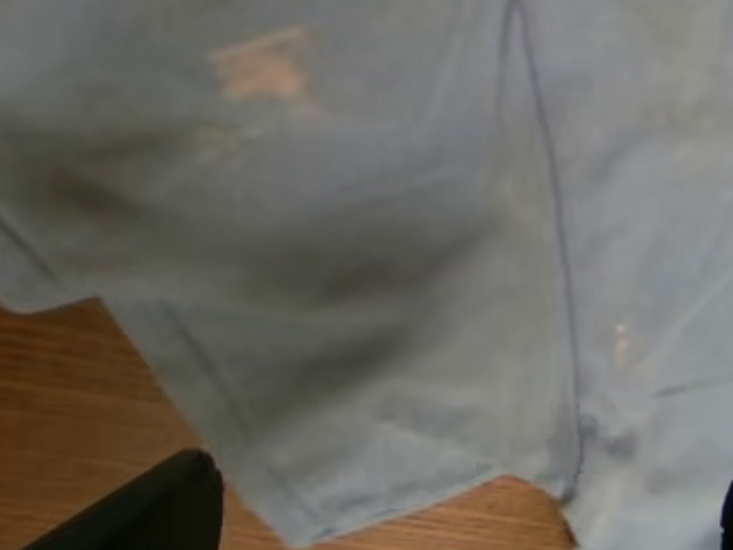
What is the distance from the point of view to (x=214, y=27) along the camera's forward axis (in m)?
0.182

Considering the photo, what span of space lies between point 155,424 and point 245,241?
0.063m

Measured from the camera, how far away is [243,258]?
0.202 m

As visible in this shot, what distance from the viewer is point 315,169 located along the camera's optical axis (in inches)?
7.64

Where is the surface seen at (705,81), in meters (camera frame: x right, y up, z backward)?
(0.095, 0.054, -0.185)

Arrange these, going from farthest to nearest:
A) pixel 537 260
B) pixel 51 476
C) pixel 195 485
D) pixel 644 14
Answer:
pixel 51 476 > pixel 537 260 > pixel 644 14 > pixel 195 485

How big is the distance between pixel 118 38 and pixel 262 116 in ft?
0.127

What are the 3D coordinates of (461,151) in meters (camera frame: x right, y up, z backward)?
(0.026, 0.034, -0.192)

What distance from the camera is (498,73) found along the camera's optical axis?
0.185 meters

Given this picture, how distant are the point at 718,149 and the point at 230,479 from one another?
0.176 m

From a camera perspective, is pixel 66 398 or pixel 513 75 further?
pixel 66 398

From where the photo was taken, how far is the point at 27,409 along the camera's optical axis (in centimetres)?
21.8

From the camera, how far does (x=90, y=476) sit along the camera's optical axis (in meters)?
0.226

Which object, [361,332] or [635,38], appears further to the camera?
[361,332]

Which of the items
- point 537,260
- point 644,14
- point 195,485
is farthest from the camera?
point 537,260

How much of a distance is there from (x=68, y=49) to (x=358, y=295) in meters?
0.097

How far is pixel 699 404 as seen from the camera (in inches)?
8.62

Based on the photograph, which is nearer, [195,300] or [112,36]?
[112,36]

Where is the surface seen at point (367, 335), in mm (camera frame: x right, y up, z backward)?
(1, -17, -210)

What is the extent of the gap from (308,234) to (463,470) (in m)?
0.090

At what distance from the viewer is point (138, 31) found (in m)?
0.183

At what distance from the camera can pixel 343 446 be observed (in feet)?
0.728

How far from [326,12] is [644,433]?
16.1 cm
